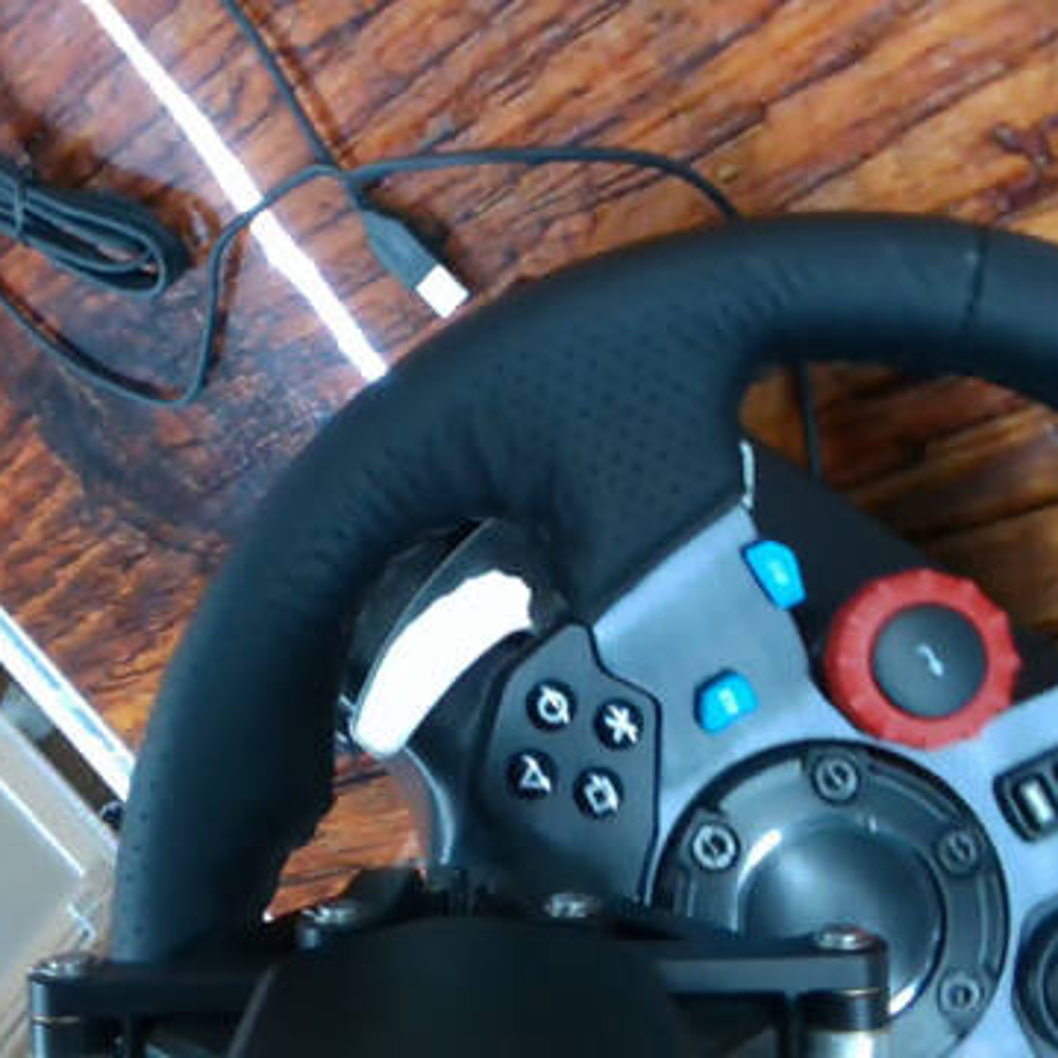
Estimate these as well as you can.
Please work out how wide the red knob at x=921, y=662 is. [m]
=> 0.035 metres or so.
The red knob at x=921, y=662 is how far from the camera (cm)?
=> I'd estimate 25.2 centimetres.
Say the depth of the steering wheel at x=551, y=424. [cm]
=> That's 25.0 centimetres.
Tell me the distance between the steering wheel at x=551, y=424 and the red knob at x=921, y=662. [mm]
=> Somewhere around 83 millimetres.
